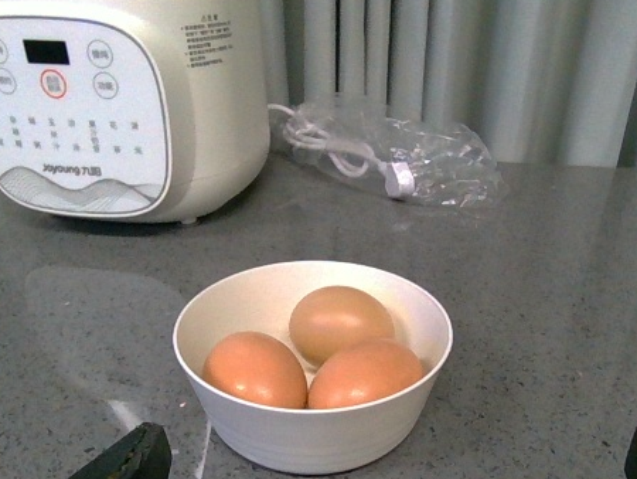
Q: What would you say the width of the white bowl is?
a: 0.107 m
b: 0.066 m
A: a
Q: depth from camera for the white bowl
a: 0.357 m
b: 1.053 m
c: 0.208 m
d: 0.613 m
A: c
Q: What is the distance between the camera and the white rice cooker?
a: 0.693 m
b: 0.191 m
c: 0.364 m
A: c
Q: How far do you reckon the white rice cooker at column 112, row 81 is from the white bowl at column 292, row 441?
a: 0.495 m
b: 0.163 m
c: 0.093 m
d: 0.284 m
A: d
